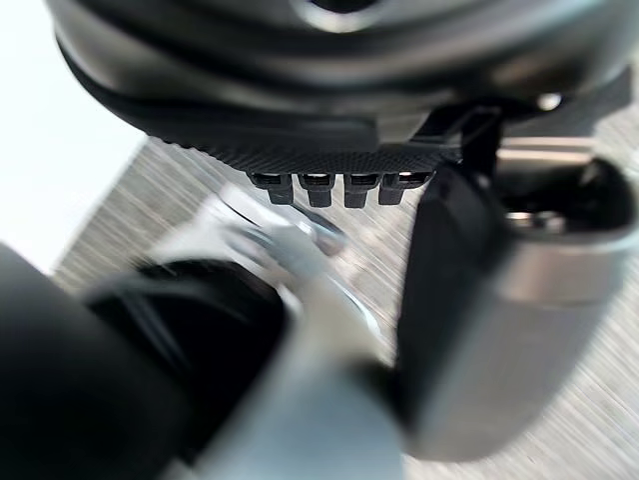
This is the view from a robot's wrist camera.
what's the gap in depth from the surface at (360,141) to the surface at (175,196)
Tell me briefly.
by 22.6 inches
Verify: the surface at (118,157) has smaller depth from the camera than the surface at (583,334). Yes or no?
No
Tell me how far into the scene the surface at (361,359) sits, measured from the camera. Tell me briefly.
It's roughly 2.8 inches from the lens.
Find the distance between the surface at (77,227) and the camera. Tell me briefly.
25.1 inches from the camera.
